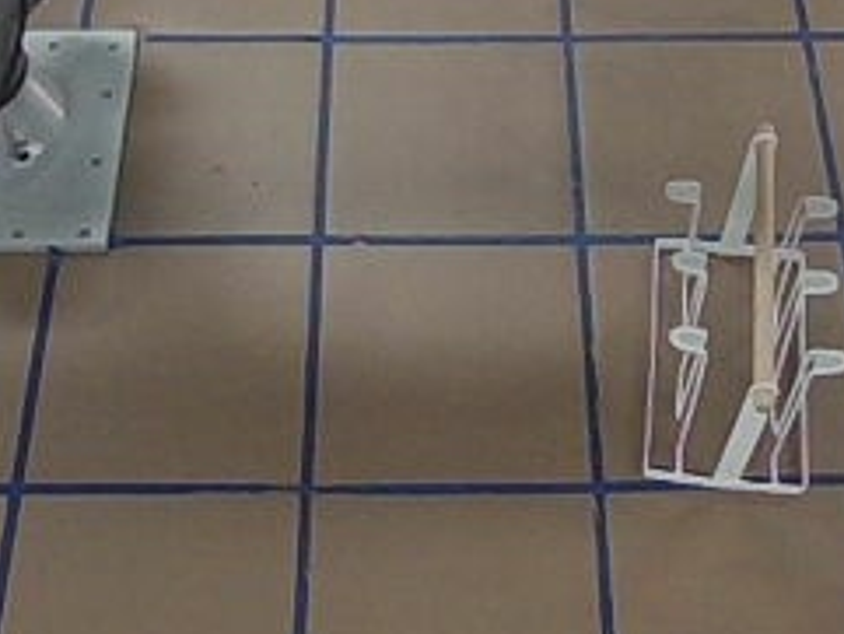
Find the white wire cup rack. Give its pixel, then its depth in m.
(723, 369), 1.112 m
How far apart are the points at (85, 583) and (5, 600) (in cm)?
6.3
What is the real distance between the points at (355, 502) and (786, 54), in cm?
62.6
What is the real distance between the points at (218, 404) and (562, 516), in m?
0.305
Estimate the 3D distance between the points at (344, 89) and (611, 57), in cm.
26.6
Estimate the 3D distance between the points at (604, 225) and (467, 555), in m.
0.338
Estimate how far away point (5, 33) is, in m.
1.083
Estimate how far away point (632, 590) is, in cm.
102.0
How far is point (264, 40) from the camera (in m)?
1.299
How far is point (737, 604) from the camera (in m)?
1.010
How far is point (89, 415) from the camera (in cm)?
109.7
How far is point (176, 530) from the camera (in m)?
1.047
